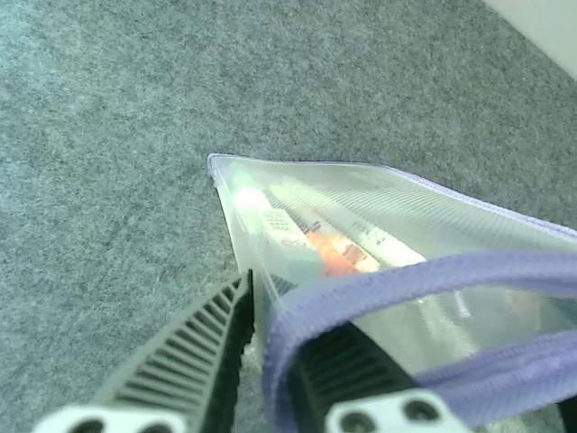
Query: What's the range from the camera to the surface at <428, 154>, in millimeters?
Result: 338
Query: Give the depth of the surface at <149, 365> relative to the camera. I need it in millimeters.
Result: 88
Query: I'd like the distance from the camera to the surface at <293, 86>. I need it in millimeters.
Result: 310
